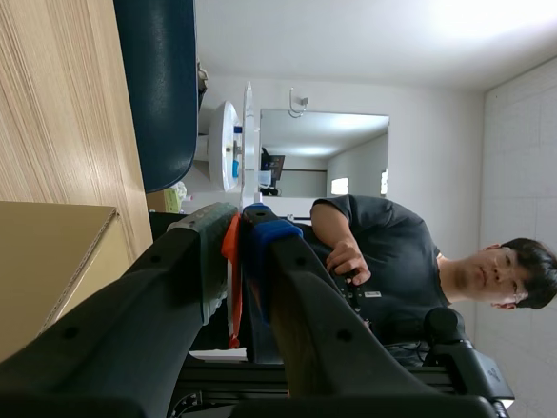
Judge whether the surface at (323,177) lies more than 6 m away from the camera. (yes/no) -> No.
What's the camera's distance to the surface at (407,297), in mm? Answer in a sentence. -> The surface at (407,297) has a depth from the camera of 1060 mm.
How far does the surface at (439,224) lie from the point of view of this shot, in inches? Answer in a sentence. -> The depth of the surface at (439,224) is 102.5 in.
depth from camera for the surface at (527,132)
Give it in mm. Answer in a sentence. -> Looking through the camera, the surface at (527,132) is about 2179 mm away.
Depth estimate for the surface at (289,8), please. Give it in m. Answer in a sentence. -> Measured from the camera, the surface at (289,8) is 1.735 m away.
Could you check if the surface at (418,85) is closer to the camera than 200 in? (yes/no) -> Yes.
